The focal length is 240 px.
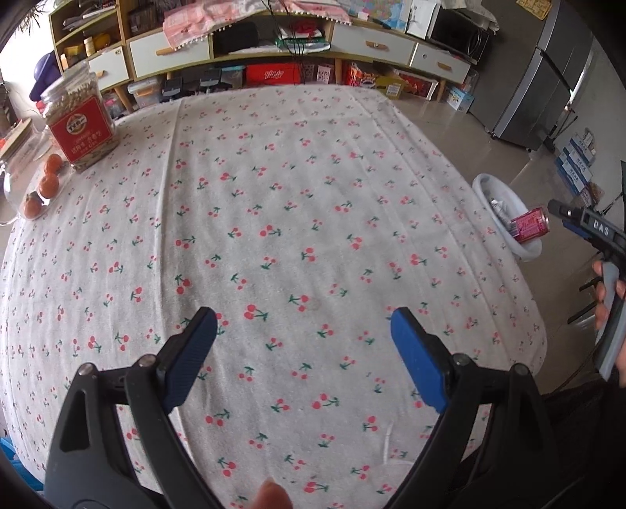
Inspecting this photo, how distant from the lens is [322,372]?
0.16m

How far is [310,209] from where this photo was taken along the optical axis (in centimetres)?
23.5

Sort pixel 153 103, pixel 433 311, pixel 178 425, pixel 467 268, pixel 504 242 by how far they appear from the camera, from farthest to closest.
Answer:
pixel 153 103 > pixel 504 242 > pixel 467 268 > pixel 433 311 > pixel 178 425

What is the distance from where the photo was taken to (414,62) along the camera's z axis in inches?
37.15

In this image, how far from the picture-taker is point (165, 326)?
0.523 ft

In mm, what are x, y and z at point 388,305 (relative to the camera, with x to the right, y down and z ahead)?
(73, 50, 192)

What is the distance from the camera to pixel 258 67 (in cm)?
91.9

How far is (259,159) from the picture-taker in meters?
0.27

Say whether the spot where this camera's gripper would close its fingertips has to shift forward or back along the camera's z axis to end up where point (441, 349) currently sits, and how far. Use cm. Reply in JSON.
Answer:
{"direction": "back", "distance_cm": 5.7}

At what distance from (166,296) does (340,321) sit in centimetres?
14.2

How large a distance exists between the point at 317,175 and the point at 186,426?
27.0 cm

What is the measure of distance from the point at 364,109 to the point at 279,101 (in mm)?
140

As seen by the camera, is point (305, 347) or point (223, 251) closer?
point (305, 347)

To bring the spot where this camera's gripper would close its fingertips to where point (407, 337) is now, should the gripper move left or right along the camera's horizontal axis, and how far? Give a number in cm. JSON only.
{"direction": "right", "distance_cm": 4.5}

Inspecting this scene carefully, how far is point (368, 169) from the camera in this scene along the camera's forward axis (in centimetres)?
27.3

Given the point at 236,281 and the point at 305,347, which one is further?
the point at 236,281

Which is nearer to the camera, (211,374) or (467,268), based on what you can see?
(211,374)

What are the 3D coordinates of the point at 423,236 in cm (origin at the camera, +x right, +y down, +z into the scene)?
(12.7, -1.1, 23.2)

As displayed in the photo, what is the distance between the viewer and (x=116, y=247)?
18.7 cm

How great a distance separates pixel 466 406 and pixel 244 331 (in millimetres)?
157

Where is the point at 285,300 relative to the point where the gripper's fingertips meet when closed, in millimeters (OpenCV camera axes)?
(-14, 8, 57)

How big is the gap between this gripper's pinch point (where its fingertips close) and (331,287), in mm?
70

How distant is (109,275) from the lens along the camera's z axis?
0.564 ft

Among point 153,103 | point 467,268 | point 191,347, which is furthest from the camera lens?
point 153,103

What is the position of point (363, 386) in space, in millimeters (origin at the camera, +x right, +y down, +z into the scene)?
(46, 106, 157)

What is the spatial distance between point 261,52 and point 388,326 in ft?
3.79

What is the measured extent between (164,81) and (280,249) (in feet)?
3.83
